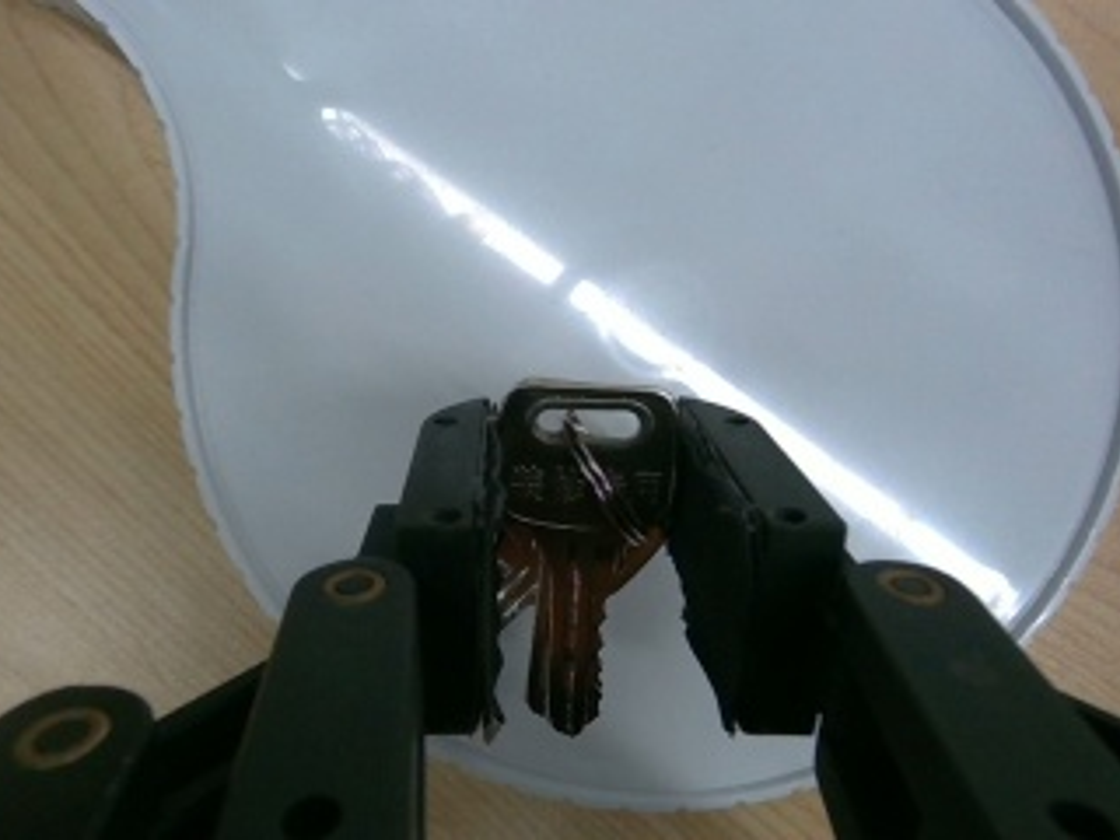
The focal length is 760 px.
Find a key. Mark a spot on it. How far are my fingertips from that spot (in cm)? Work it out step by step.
Where the fingertips would meet: at (579, 477), depth ≈ 11.2 cm
Key: at (586, 432), depth ≈ 9.6 cm
Ahead = object depth - fingertip depth = 9.6 - 11.2 = -1.6 cm
Right of the fingertips ≈ 0.0 cm
Down from the fingertips ≈ -0.7 cm
Distance = sqrt(ahead^2 + right^2 + down^2) = sqrt((-1.6)^2 + 0.0^2 + (-0.7)^2) = 1.7 cm
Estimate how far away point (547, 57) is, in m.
0.131
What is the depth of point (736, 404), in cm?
13.2
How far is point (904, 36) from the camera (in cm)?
13.4
